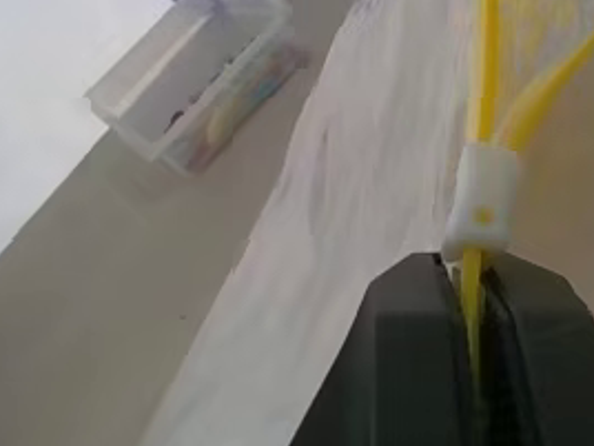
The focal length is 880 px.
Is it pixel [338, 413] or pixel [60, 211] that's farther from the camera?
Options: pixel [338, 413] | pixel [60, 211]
pixel [60, 211]
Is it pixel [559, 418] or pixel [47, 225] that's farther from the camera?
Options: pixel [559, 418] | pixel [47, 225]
pixel [47, 225]
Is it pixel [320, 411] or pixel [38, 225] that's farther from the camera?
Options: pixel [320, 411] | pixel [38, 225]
pixel [38, 225]
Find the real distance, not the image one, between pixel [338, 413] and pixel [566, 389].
0.7in
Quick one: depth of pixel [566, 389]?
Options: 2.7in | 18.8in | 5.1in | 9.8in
2.7in
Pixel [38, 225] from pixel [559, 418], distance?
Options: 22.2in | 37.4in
22.2in
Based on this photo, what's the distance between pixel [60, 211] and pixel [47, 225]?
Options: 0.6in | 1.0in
0.6in
